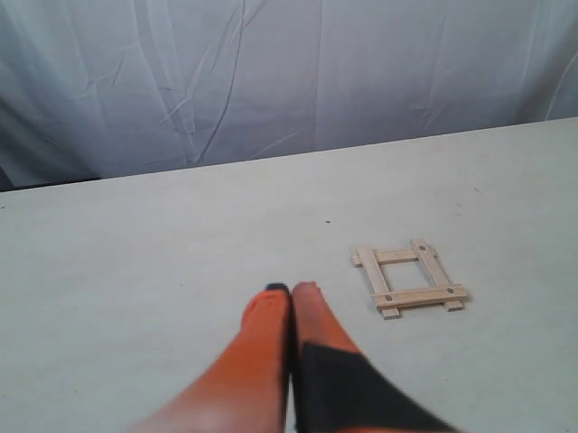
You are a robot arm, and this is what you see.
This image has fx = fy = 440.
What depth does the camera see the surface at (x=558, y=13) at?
86.7 centimetres.
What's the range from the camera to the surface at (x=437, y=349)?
46.8 centimetres.
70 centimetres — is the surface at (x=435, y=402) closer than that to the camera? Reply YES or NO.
YES.
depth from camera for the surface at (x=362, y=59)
84.9 centimetres.
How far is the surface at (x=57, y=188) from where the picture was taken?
69.1 centimetres.
